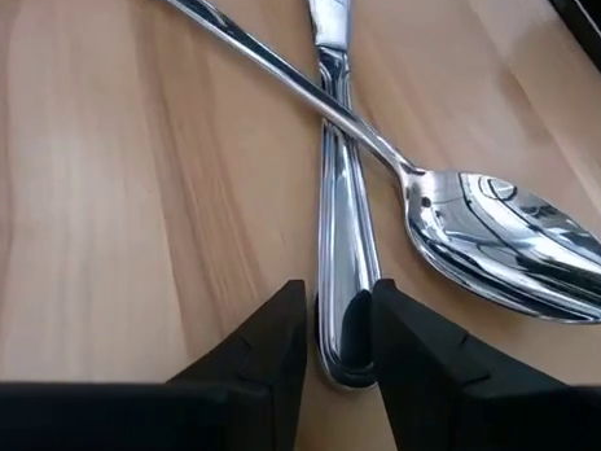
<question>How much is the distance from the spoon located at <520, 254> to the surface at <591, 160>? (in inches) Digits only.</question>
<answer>2.7</answer>
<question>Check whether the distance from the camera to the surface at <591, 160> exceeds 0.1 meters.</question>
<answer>Yes</answer>
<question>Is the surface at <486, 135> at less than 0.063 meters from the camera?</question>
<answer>No</answer>
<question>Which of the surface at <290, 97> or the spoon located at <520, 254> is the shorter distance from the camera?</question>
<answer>spoon located at <520, 254></answer>
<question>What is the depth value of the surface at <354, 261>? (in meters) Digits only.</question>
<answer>0.105</answer>
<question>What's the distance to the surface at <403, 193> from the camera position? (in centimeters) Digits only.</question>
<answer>11.4</answer>
